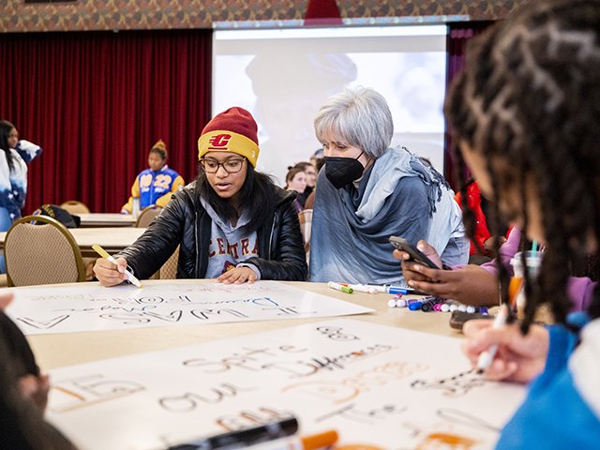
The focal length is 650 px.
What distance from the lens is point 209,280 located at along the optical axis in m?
1.60

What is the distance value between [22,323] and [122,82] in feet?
25.4

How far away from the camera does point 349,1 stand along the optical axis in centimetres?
714

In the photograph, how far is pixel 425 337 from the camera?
95 cm

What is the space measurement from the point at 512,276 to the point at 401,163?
1254 millimetres

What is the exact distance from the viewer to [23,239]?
95.6 inches

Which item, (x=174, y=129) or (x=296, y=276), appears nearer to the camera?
(x=296, y=276)

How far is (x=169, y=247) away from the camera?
197 centimetres

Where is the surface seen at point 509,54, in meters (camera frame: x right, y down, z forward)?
(0.15, -0.13, 0.47)

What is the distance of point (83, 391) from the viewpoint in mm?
688

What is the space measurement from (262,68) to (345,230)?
5.60 m

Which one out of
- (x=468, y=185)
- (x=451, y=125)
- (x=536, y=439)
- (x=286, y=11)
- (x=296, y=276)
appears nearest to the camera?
(x=536, y=439)

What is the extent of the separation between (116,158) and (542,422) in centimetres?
844

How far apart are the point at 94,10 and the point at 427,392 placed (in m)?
8.07

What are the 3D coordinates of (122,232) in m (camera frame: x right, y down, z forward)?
(-0.89, 0.04, 3.26)

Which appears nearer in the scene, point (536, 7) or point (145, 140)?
point (536, 7)

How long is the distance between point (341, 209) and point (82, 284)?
39.0 inches

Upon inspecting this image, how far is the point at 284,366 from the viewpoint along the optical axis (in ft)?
2.61

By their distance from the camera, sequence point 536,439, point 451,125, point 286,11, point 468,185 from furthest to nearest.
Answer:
point 286,11, point 468,185, point 451,125, point 536,439

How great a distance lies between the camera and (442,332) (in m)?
1.01

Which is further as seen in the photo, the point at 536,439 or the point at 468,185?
the point at 468,185

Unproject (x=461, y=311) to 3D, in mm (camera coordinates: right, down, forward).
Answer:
(261, 140, 1038)

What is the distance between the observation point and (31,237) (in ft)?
7.90
